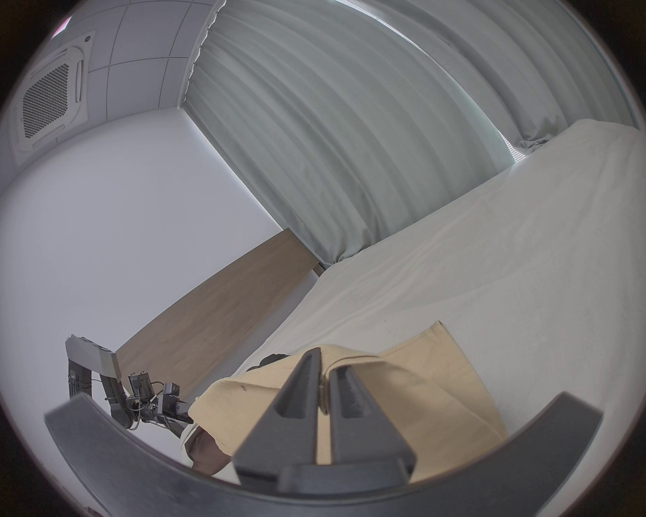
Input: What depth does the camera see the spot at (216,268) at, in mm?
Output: 1042 mm
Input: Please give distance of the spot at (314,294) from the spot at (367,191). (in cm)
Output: 71 cm
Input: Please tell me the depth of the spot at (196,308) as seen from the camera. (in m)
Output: 0.81 m
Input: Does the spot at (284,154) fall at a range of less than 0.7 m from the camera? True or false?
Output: false
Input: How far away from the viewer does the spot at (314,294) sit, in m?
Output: 1.05 m
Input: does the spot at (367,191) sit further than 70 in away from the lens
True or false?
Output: false
